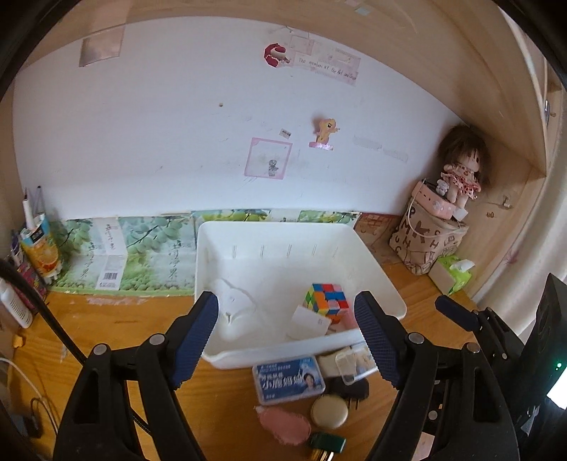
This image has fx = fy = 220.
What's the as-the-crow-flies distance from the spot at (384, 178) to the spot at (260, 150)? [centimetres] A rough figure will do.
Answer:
30 cm
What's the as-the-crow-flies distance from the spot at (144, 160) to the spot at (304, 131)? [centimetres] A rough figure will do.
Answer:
27 cm
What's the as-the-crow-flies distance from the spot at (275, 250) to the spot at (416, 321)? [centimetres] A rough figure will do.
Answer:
35 cm
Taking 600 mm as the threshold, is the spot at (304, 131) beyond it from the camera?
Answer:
nope
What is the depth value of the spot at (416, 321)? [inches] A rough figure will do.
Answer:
15 in
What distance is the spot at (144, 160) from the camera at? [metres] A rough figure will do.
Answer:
0.29 m
